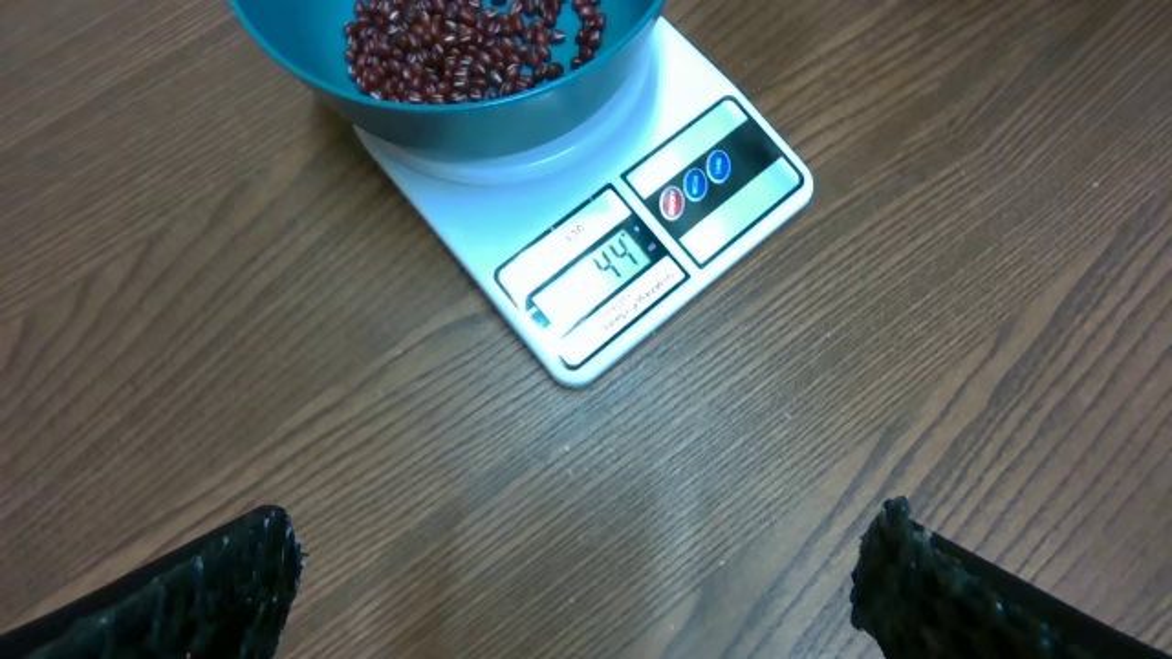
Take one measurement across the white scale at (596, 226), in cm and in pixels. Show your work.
Actual size ≈ 15.0 cm
Opposite edges: (464, 265), (711, 64)
Apparent size = sqrt((711 - 464)^2 + (265 - 64)^2) = 318 px
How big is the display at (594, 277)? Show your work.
Actual size ≈ 5.2 cm
Opposite edges: (545, 317), (638, 242)
Apparent size = sqrt((638 - 545)^2 + (317 - 242)^2) = 119 px
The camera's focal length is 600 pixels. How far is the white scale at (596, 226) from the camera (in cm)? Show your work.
Distance from the camera = focal length * actual size / apparent size = 600 * 15.0 / 318 = 28.3 cm
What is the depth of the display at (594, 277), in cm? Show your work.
Distance from the camera = focal length * actual size / apparent size = 600 * 5.2 / 119 = 26.2 cm
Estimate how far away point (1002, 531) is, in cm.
24.8
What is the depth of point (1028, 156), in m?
0.292
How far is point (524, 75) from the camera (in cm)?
25.6
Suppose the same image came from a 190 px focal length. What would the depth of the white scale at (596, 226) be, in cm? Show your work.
Distance from the camera = focal length * actual size / apparent size = 190 * 15.0 / 318 = 9.0 cm
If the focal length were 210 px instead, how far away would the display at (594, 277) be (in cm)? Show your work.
Distance from the camera = focal length * actual size / apparent size = 210 * 5.2 / 119 = 9.2 cm
